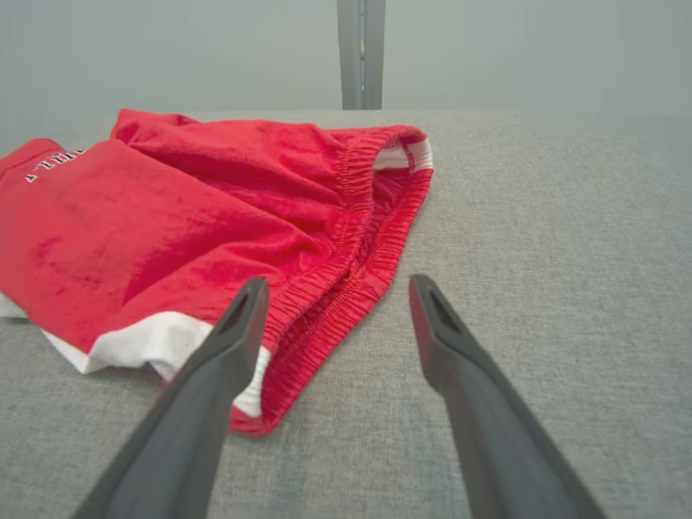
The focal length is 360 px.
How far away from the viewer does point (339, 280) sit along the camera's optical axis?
0.579 feet

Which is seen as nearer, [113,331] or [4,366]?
[113,331]

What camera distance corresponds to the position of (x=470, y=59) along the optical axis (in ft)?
1.943

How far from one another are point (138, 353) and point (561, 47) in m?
0.710

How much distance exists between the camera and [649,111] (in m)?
0.617

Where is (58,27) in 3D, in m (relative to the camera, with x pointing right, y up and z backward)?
(-0.526, 0.426, -0.598)

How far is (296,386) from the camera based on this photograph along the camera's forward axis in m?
0.148

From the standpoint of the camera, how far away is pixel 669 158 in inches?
10.81

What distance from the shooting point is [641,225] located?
217mm

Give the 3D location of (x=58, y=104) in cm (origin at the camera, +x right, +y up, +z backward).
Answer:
(-60.9, 32.8, -70.1)

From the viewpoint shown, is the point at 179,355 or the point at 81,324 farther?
the point at 81,324

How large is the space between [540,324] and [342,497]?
11.6 centimetres

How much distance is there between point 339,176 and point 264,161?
4.0 cm

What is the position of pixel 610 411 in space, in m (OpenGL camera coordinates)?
(0.104, -0.060, -0.143)

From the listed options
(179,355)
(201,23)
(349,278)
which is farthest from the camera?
(201,23)

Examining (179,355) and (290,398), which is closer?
(179,355)

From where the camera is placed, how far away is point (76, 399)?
5.88 inches

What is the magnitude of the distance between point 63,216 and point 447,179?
237 mm

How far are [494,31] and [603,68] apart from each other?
0.628 ft

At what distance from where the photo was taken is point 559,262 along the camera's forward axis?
0.197 m

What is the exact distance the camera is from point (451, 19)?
1.822 feet

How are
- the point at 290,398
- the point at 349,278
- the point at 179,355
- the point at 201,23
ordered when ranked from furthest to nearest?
the point at 201,23, the point at 349,278, the point at 290,398, the point at 179,355

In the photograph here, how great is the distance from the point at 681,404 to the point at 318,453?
14.6cm
